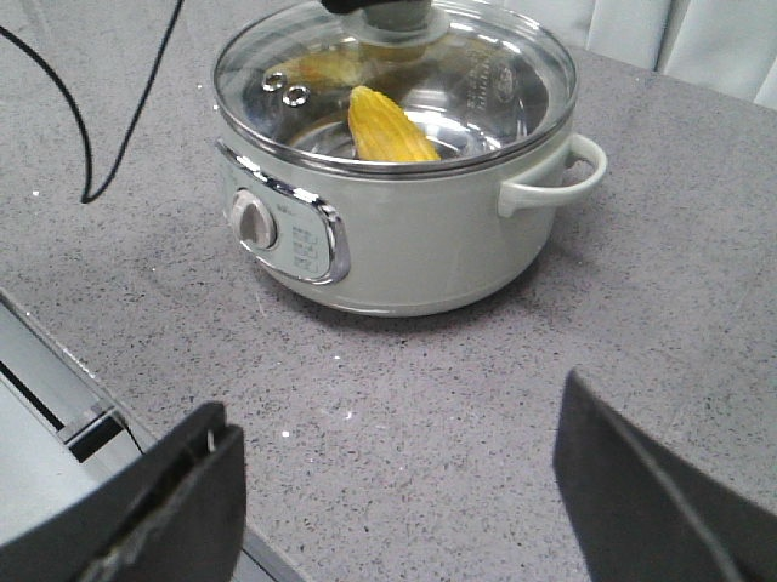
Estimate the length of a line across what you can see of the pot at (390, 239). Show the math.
Real size ≈ 23.4 cm
Edge pixels: (220, 158), (605, 158)
Apparent size = 605 - 220 = 385 px
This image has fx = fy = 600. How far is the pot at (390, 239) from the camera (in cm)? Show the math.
Depth = focal length × real size / apparent size = 600 × 23.4 / 385 = 36.5 cm
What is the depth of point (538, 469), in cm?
34.8
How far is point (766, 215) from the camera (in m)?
0.51
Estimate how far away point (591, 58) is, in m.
0.70
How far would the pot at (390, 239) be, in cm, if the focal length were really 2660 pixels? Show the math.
Depth = focal length × real size / apparent size = 2660 × 23.4 / 385 = 161.7 cm
